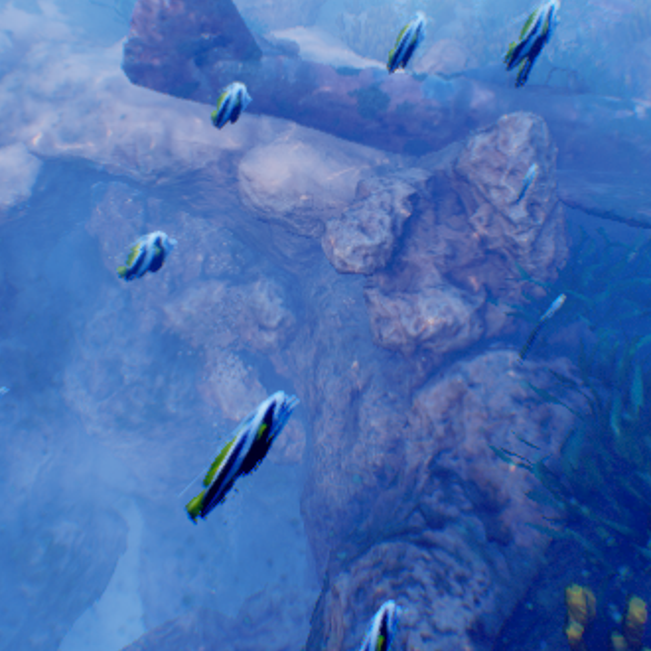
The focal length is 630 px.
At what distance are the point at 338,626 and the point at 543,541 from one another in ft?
7.09

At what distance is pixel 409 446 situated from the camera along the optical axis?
8.08 meters

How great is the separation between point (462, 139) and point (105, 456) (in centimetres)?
1140

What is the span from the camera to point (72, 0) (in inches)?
559

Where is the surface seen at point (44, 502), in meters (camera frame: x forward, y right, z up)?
(15.17, -6.35, -3.80)

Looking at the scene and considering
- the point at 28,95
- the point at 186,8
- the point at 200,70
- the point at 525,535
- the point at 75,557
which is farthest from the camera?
the point at 75,557

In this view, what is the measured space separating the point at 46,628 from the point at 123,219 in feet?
28.7

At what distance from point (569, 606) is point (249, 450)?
3607 mm

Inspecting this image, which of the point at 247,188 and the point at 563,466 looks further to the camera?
the point at 247,188

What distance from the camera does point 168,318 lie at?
12.5 metres

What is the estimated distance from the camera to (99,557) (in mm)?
15128

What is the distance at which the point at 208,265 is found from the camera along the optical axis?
1278cm

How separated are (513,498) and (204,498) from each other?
4.92 m

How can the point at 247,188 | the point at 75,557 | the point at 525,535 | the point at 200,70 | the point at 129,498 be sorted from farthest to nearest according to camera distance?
the point at 129,498
the point at 75,557
the point at 247,188
the point at 200,70
the point at 525,535

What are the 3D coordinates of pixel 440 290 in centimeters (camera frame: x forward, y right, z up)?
(871, 157, 54)

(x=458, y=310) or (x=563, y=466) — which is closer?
(x=563, y=466)

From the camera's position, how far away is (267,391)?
12.2 meters

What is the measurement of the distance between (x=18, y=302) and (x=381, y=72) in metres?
8.50

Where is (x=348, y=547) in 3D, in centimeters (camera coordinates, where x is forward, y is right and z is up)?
(756, 24, -234)

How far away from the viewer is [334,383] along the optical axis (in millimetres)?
10282

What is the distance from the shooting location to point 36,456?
568 inches

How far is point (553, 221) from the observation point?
8.71 m

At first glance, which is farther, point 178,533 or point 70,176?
point 178,533
